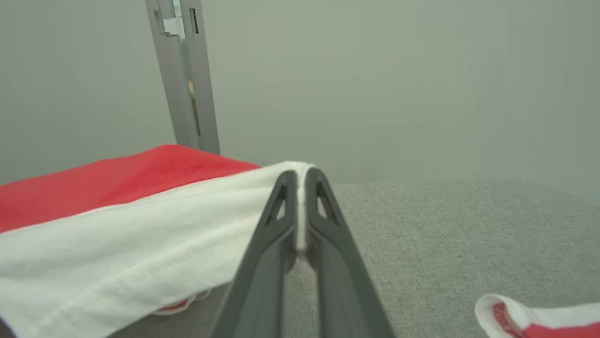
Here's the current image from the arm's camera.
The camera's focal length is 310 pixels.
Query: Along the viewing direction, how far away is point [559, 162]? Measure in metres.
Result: 0.67 m
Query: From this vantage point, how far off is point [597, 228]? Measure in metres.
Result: 0.26 m
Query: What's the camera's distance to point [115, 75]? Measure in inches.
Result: 19 in
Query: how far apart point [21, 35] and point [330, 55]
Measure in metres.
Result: 0.48 m
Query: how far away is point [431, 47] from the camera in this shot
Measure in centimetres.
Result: 52 cm
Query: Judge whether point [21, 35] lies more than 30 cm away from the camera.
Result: yes
